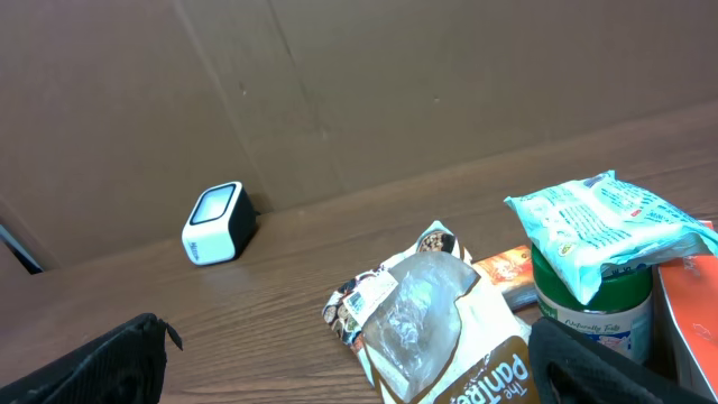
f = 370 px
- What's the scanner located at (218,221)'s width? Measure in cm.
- about 12.8 cm
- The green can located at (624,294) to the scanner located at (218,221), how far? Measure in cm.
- about 51.8 cm
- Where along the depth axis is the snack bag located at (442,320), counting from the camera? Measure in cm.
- about 26.1 cm
